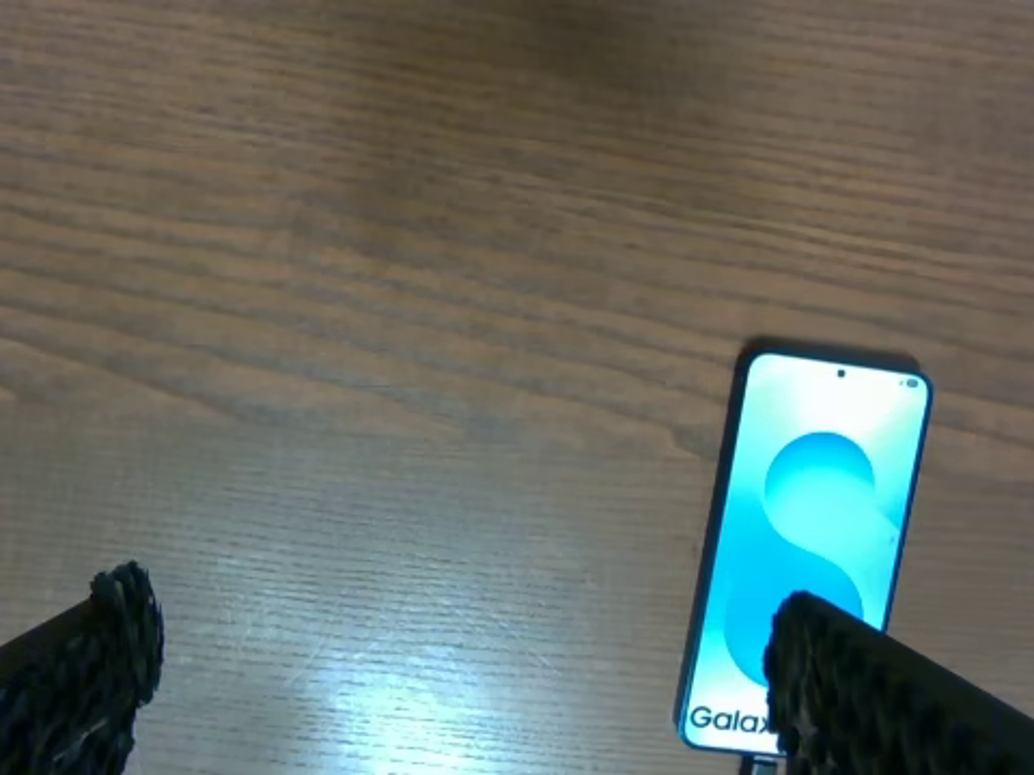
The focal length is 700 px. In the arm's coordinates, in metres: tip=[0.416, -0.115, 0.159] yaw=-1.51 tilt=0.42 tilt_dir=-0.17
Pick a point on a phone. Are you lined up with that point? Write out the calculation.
Phone: pixel (830, 407)
Going straight down, the gripper lands at: (416, 456)
Error right in the image ≈ 0.153 m
Error up in the image ≈ 0.020 m
Image right, in the arm's axes = (cos(yaw), sin(yaw)) = (cos(-1.51), sin(-1.51)) = (0.061, -0.998)
Image up, in the arm's axes = (-sin(yaw), cos(yaw)) = (0.998, 0.061)
Move = error right × image right + error up × image up = 0.153 × (0.061, -0.998) + 0.020 × (0.998, 0.061) = (0.029, -0.151) m
Target = tip + move = (0.416, -0.115) + (0.029, -0.151) = (0.445, -0.266) m
Length of the move = √(0.029² + (-0.151)²) = 0.154 m
Lined up (within 0.02 m)? 0.154 ≥ 0.02, so no
